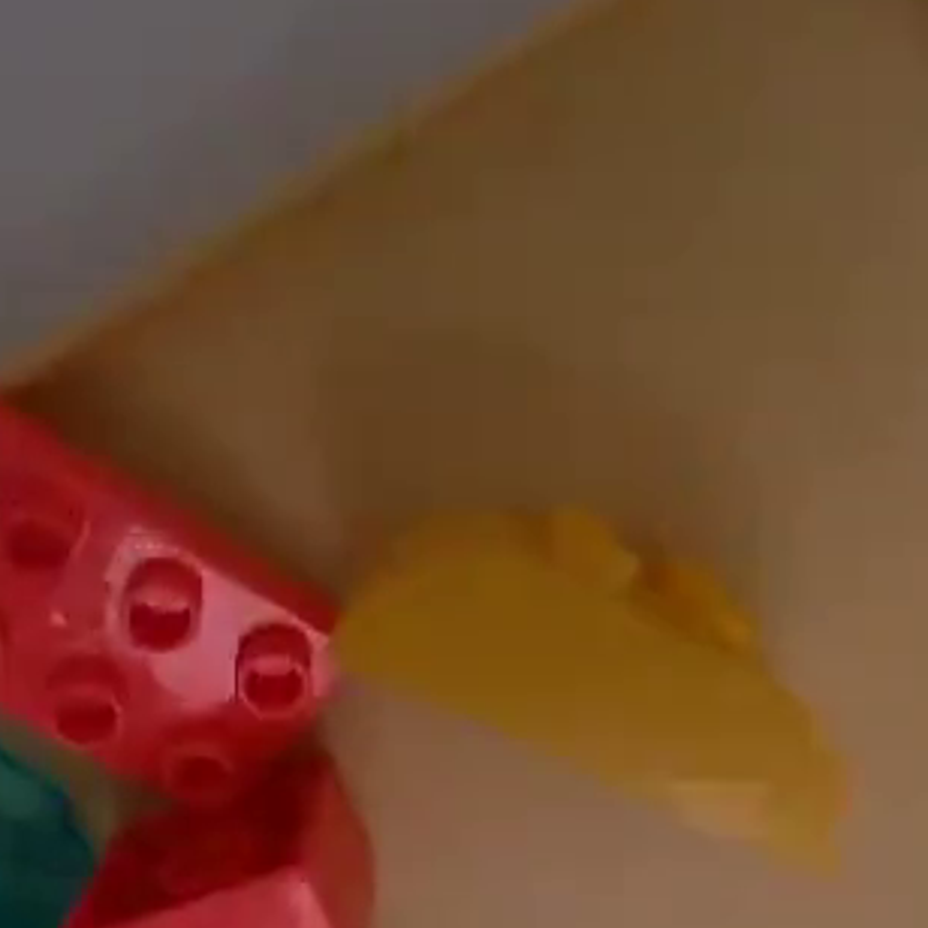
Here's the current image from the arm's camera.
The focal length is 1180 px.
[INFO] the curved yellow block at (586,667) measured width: 2.9 cm
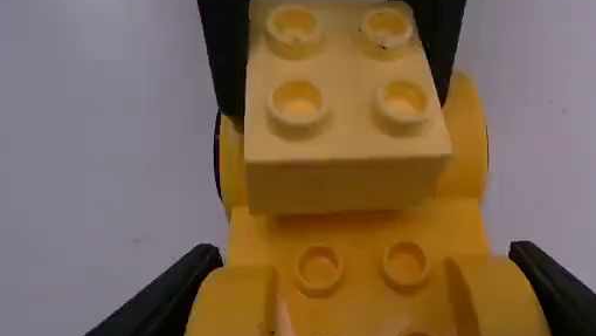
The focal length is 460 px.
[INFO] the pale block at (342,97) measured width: 3.3 cm
